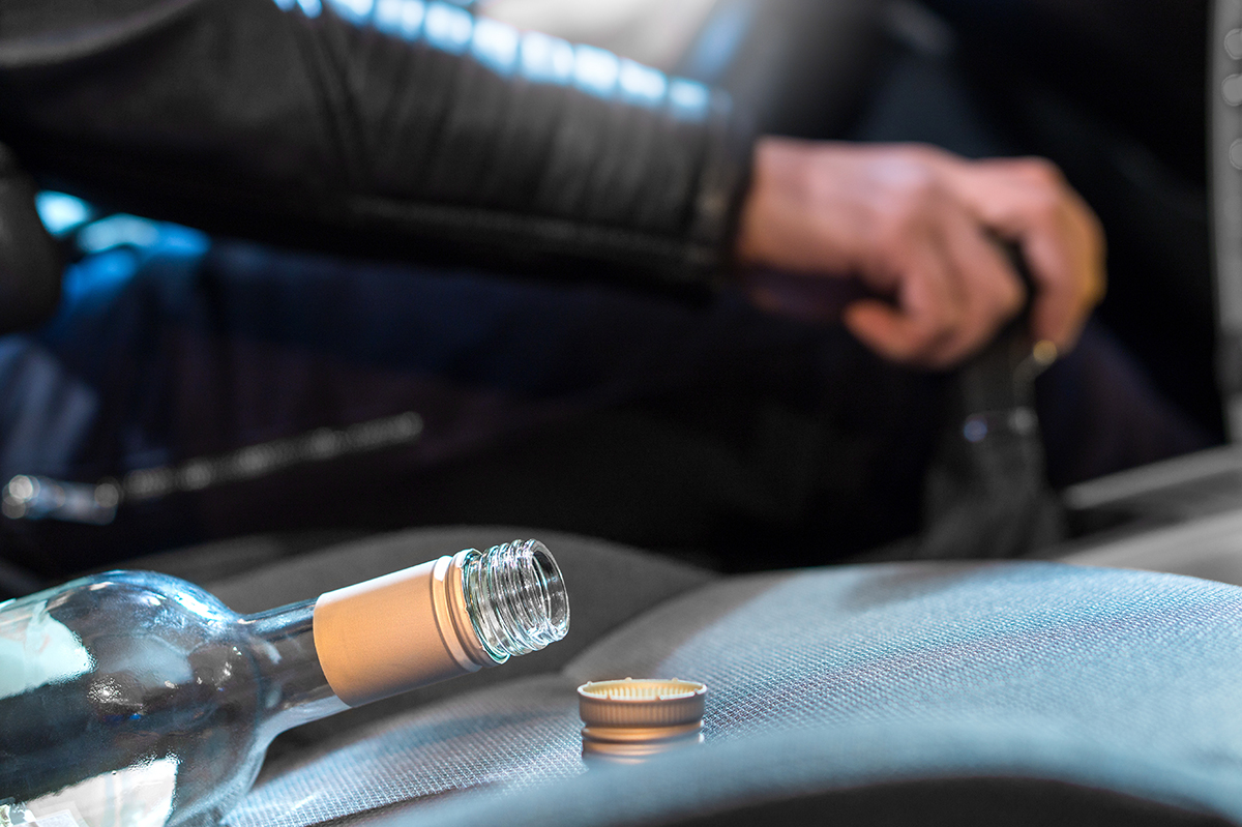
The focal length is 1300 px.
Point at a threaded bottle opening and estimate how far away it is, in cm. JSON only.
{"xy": [515, 598], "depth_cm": 32.3}
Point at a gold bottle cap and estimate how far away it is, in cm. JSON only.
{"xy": [640, 716], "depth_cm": 29.9}
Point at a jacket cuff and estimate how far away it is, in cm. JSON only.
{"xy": [721, 192], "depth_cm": 66.2}
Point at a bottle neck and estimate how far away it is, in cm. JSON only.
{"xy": [288, 669], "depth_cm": 36.6}
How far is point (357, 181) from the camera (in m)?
0.59
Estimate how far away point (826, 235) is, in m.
0.68
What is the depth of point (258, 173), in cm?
57.2
